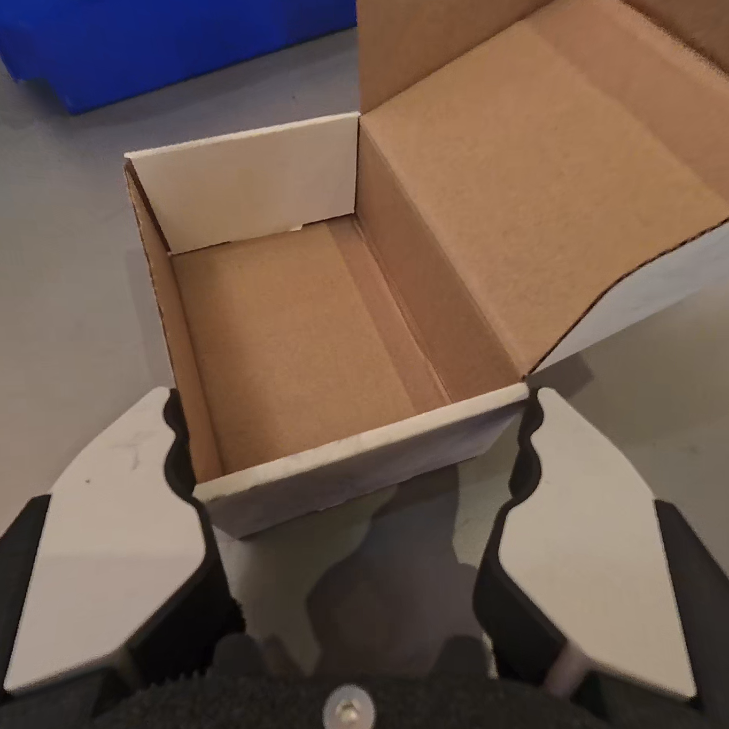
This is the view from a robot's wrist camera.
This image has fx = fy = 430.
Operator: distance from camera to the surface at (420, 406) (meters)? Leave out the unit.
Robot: 0.185
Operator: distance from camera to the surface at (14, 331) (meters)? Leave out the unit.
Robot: 0.200
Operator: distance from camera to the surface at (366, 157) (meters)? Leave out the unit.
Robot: 0.209
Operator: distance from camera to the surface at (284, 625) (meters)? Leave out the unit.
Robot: 0.138
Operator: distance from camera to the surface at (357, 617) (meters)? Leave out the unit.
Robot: 0.141
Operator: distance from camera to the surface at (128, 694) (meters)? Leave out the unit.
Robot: 0.055
